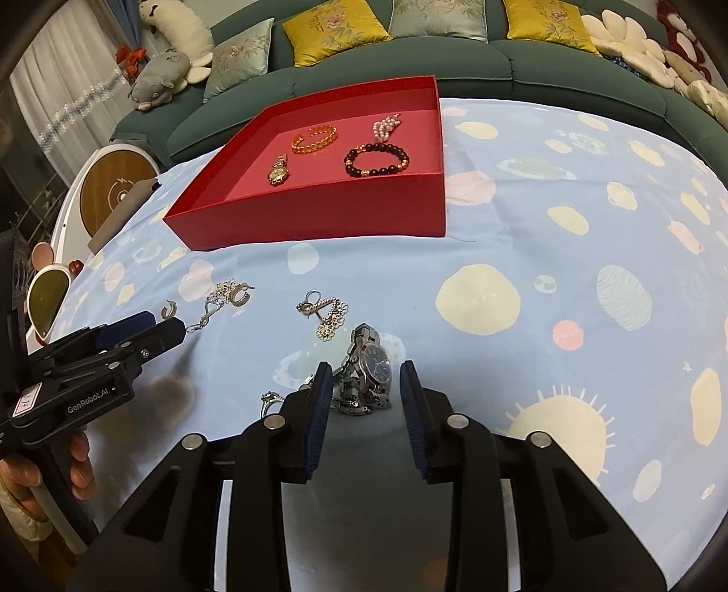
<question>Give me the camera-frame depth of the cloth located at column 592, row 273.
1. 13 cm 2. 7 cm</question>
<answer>1. 13 cm</answer>
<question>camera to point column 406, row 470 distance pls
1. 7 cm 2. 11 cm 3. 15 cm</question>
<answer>2. 11 cm</answer>
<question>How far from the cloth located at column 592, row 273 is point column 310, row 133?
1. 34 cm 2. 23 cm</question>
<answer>1. 34 cm</answer>
